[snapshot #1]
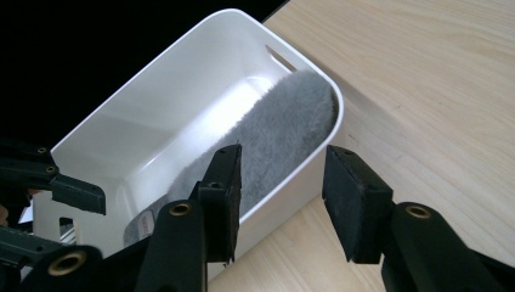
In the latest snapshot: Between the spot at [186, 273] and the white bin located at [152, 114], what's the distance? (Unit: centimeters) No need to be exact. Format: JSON {"value_cm": 29}
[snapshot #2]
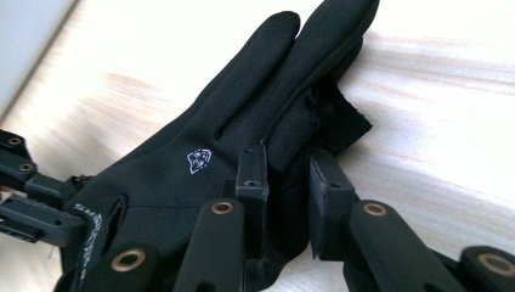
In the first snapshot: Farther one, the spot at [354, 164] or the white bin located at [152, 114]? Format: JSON {"value": "white bin located at [152, 114]"}
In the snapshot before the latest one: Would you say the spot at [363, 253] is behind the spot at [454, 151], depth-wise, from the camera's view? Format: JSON {"value": false}
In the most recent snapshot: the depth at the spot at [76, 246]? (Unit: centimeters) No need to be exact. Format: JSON {"value_cm": 14}
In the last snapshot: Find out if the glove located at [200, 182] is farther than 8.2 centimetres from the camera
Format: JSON {"value": true}
